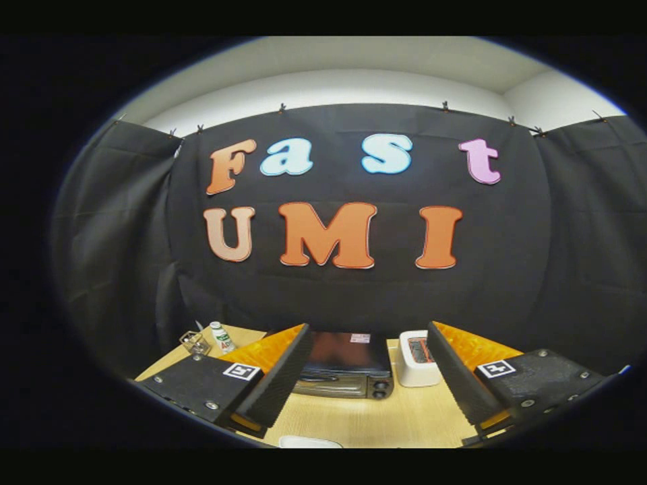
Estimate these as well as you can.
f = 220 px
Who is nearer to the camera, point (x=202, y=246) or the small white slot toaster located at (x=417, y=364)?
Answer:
The small white slot toaster located at (x=417, y=364)
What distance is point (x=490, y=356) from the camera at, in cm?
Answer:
7.3 cm
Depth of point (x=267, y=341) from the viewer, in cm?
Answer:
12.3 cm
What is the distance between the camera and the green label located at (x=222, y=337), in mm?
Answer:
638 mm
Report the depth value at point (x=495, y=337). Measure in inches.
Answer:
27.9 in
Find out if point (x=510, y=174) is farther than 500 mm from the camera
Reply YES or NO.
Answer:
YES
